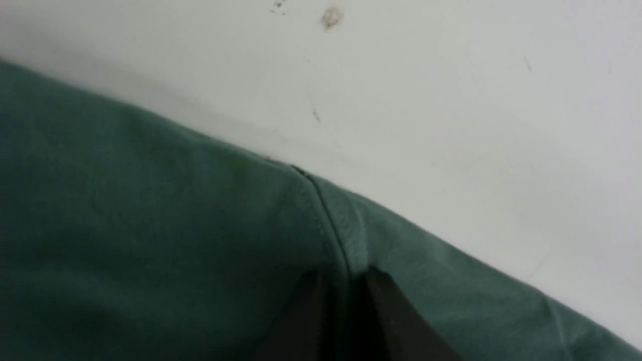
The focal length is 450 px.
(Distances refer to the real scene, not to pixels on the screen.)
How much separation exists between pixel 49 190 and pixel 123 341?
0.149 feet

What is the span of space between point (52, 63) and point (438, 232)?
0.419ft

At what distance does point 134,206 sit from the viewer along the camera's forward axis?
0.124 m

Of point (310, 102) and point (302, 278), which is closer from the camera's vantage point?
point (302, 278)

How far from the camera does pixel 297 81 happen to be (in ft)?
0.460

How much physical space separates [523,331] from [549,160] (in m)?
0.051

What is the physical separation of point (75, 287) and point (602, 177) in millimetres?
151

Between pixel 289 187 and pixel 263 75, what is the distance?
39 millimetres

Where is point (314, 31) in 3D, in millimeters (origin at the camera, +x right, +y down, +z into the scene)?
(-5, -50, 144)

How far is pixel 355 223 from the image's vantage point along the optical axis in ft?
0.398

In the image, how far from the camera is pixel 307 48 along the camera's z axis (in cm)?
14.3

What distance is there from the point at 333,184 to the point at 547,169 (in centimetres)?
6.4

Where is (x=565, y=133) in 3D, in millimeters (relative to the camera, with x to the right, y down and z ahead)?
(71, -17, 138)

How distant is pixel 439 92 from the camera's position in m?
0.140

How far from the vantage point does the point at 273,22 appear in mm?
145

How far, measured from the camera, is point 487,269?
0.126 meters

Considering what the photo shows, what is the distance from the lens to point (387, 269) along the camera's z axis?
0.391 feet

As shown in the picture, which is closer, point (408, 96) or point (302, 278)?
point (302, 278)

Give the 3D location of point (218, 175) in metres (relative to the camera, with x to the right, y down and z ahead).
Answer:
(-0.031, -0.004, 0.126)

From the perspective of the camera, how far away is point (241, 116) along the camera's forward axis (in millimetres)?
137
